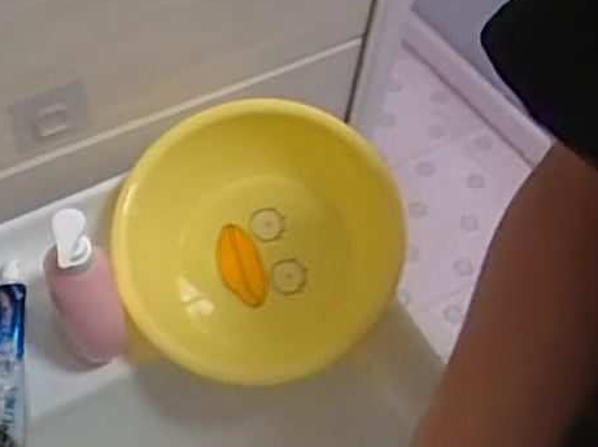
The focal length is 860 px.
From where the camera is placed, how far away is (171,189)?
2.367ft

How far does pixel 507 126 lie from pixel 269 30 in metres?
1.152

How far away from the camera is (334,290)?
28.48 inches

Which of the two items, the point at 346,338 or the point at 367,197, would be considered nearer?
the point at 346,338

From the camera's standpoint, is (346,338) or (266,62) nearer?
(346,338)

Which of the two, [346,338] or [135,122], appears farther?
[135,122]

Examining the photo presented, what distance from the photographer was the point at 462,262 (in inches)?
63.05

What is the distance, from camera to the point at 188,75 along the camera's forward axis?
0.738 meters

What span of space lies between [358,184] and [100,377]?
0.271 metres

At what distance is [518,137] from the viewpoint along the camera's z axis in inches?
71.14

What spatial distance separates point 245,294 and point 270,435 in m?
0.134

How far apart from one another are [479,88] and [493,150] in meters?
0.130

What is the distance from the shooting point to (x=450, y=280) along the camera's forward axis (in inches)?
63.13

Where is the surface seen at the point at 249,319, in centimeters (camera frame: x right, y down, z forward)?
(-4.2, 7.8, 71.7)

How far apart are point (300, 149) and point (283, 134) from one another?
0.021 m

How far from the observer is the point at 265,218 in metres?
0.750

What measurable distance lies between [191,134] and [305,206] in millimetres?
121

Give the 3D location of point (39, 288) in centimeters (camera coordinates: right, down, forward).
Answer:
(-22.4, 5.7, 72.8)

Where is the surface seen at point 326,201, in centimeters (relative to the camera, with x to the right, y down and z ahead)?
(2.2, -2.0, 75.1)

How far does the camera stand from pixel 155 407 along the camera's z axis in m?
0.734

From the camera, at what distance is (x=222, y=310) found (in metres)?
0.721
